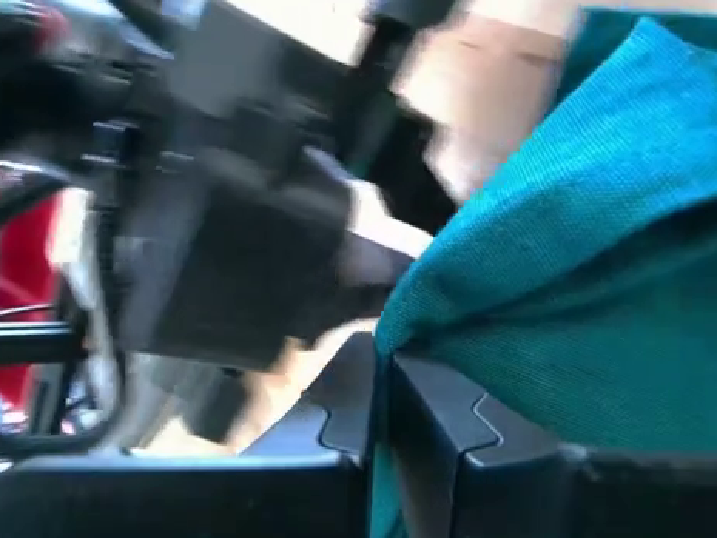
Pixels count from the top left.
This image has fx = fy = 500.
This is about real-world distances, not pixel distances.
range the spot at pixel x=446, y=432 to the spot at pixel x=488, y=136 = 16.2 centimetres
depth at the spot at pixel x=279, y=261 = 10.6 centimetres
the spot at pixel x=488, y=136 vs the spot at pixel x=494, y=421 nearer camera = The spot at pixel x=494, y=421
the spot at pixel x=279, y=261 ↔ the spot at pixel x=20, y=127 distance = 7.5 centimetres
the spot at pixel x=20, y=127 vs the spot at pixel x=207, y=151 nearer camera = The spot at pixel x=207, y=151
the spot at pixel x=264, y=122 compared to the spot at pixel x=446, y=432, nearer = The spot at pixel x=446, y=432
